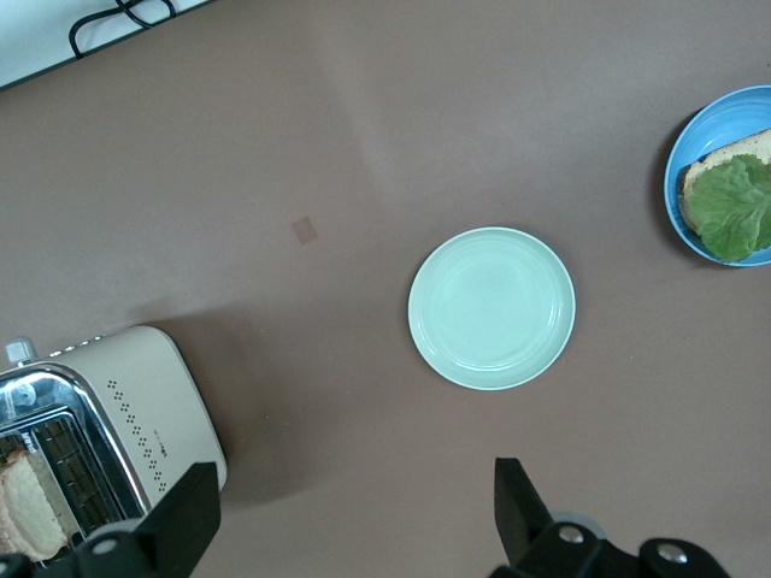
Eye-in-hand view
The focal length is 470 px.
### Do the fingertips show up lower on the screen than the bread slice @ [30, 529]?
No.

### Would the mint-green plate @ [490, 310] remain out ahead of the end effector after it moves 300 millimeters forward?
Yes

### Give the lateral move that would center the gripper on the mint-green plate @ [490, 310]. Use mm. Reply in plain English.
The horizontal offset in the image from the tool tip to the mint-green plate @ [490, 310] is 135 millimeters right.

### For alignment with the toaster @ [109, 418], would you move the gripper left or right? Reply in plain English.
Relative to the end effector, the toaster @ [109, 418] falls on the left.

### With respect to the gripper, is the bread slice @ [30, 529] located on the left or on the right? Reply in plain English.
Relative to the end effector, the bread slice @ [30, 529] falls on the left.

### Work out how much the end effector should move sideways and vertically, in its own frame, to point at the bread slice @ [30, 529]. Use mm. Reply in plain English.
The sideways and vertical offset from the gripper's axis to the bread slice @ [30, 529] is 314 millimeters left and 173 millimeters down.

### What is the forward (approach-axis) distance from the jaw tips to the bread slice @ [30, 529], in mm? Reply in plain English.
Along where the gripper points, the separation between its tips and the bread slice @ [30, 529] is 241 millimeters.

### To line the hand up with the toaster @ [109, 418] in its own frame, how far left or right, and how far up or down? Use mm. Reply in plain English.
In the gripper frame, pointing the fingers straight at the toaster @ [109, 418] calls for a shift of 259 millimeters left and 82 millimeters down.

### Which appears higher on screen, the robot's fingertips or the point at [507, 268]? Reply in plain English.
The point at [507, 268] is higher in the 2D image.

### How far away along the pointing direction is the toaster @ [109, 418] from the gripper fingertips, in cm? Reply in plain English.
The remaining forward travel before the fingers are even with the toaster @ [109, 418] is 27.4 centimeters.

